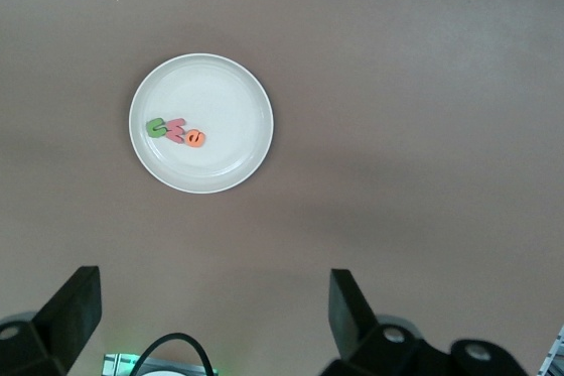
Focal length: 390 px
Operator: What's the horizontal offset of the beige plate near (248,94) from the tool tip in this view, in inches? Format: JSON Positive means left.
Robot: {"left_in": -0.8}
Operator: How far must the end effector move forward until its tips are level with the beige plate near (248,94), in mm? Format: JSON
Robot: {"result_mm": 393}
